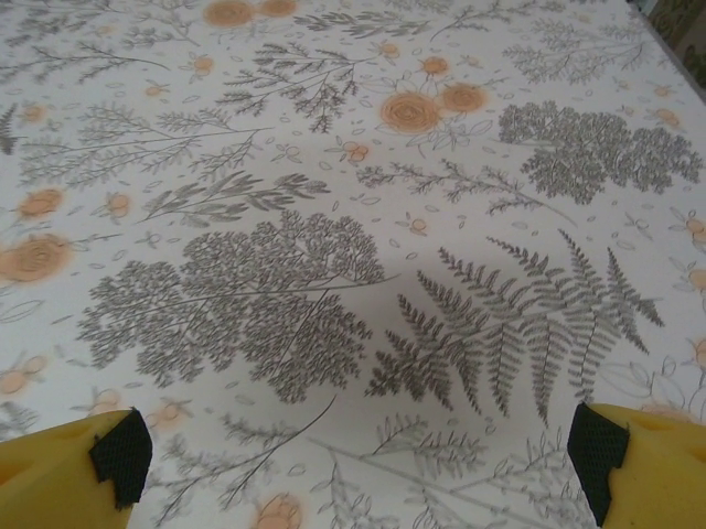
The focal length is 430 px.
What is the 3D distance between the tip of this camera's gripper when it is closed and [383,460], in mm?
105

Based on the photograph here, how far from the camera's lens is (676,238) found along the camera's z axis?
247mm

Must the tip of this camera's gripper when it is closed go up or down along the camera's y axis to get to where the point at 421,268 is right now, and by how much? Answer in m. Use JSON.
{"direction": "up", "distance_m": 0.033}

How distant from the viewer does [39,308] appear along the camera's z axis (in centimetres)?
21.7

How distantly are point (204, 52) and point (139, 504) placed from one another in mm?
299

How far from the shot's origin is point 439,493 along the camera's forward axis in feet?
0.590

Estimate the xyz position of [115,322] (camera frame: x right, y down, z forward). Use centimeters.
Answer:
(-12.1, 2.9, 21.4)

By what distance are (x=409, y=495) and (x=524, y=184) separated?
18.8 cm

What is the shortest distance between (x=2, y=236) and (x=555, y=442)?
305 mm

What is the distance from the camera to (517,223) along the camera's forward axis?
250 mm

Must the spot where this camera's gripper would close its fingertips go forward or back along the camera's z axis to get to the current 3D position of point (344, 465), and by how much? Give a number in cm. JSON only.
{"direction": "forward", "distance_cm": 9.1}

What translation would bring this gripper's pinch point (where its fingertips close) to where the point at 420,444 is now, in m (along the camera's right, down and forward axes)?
(0.027, 0.044, 0.096)

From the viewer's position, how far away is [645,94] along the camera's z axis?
0.310 m

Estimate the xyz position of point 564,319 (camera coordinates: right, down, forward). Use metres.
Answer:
(0.107, 0.028, 0.221)

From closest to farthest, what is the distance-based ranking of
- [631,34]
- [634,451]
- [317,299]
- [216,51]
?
[634,451], [317,299], [216,51], [631,34]

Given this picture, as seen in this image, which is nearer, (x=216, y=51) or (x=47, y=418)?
(x=47, y=418)

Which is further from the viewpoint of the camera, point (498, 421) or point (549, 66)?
point (549, 66)

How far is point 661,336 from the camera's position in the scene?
0.217 meters

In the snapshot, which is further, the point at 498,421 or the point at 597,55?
the point at 597,55

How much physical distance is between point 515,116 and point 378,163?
106 millimetres

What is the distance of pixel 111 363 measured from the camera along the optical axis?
204mm

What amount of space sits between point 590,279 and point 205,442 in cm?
21.1

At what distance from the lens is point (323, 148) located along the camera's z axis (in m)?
0.276

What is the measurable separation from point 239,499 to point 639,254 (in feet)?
0.791

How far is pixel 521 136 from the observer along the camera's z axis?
0.938 ft

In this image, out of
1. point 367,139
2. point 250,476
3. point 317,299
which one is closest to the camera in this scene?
point 250,476

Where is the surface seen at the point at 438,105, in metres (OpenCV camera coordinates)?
(0.057, -0.110, 0.298)
